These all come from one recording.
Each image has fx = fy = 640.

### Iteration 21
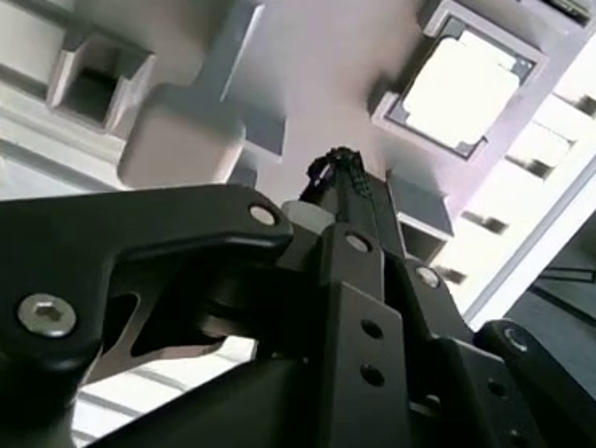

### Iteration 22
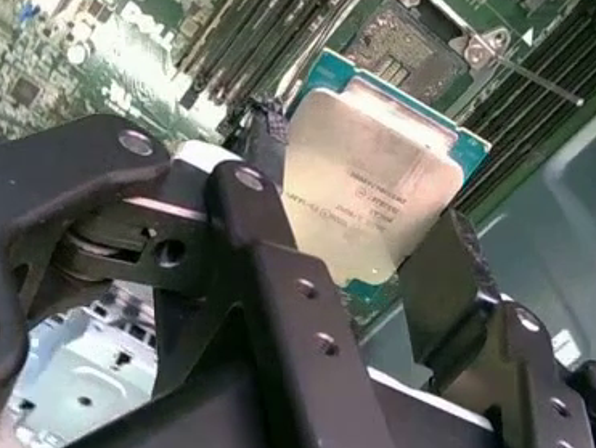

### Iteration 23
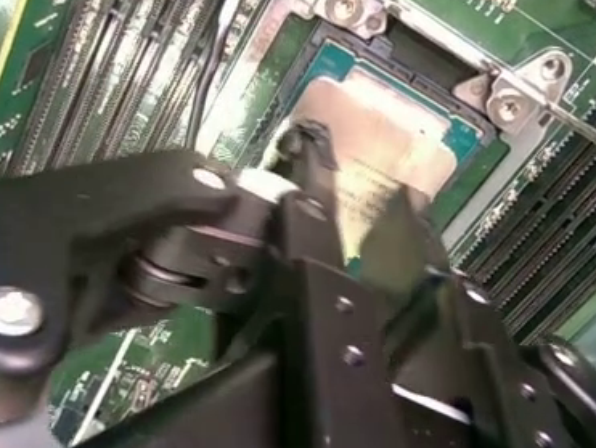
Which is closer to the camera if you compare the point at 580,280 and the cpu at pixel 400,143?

The nearer one is the cpu at pixel 400,143.

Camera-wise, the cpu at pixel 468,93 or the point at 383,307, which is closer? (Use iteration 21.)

The closer one is the point at 383,307.

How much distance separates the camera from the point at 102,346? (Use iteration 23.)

I'd estimate 20.5 centimeters.

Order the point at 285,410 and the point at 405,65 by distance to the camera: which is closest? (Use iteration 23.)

The point at 285,410, it seems.

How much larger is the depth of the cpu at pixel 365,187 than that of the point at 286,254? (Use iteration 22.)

The cpu at pixel 365,187 sits 5.6 centimeters further back.

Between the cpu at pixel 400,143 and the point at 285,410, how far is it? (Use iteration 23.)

About 9.3 centimeters, straight-line.

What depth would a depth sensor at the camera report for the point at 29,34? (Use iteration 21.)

It's roughly 30.5 centimeters from the lens.

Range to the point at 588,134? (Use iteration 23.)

I'd say 13.7 centimeters.

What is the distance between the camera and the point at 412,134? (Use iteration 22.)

The camera is 14.5 centimeters from the point at 412,134.

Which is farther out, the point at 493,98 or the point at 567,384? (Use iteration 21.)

The point at 493,98 is further away.

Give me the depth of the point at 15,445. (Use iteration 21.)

7.2 centimeters or so.

